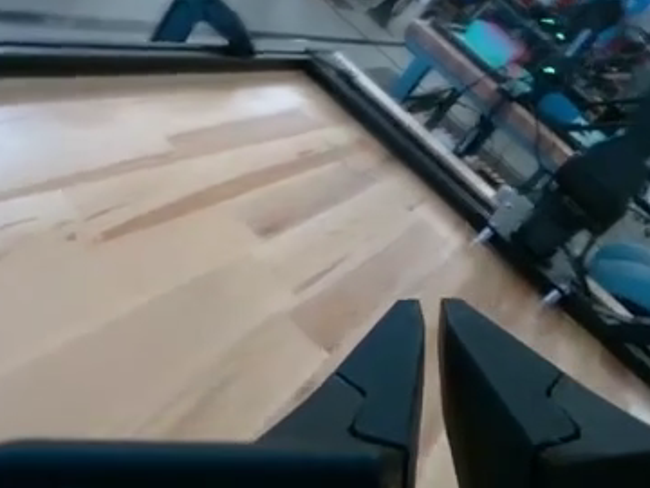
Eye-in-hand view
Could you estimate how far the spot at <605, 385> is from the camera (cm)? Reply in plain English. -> The spot at <605, 385> has a depth from the camera of 59.3 cm.
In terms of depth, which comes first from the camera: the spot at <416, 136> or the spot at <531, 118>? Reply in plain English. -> Of the spot at <416, 136> and the spot at <531, 118>, nearest the camera position is the spot at <416, 136>.
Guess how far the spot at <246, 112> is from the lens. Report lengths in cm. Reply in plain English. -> The distance between the lens and the spot at <246, 112> is 56.9 cm.
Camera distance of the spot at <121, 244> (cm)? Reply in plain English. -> From the lens, the spot at <121, 244> is about 35.0 cm away.
